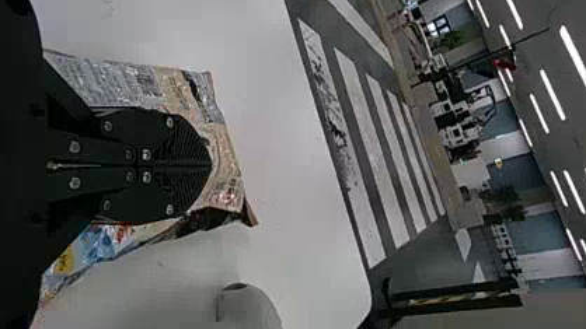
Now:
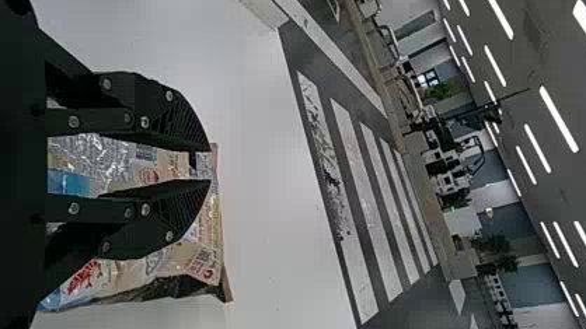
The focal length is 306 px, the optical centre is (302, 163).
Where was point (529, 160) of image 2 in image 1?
[542, 108]
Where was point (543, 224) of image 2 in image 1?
[553, 174]
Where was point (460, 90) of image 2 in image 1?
[473, 37]
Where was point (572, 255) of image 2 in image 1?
[581, 203]
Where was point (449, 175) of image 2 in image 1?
[458, 127]
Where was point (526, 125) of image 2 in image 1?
[542, 70]
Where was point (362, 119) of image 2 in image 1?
[368, 71]
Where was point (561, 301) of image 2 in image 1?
[566, 247]
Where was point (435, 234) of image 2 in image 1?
[443, 186]
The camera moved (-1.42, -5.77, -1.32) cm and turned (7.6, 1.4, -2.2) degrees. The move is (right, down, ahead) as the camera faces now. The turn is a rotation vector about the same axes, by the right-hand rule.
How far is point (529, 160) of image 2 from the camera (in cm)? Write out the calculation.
In image 1: (542, 108)
Lens distortion: small
Corrected for the turn = (542, 108) rotated by (-7.6, -1.4, 2.2) degrees = (528, 159)
Parallax in x = 528 − 529 = -1 px, too small to triangulate
Estimated depth ≈ 837.6 cm
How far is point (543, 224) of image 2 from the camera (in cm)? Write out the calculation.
In image 1: (553, 174)
Lens distortion: small
Corrected for the turn = (553, 174) rotated by (-7.6, -1.4, 2.2) degrees = (543, 224)
Parallax in x = 543 − 543 = 0 px, too small to triangulate
Estimated depth ≈ 1005.1 cm
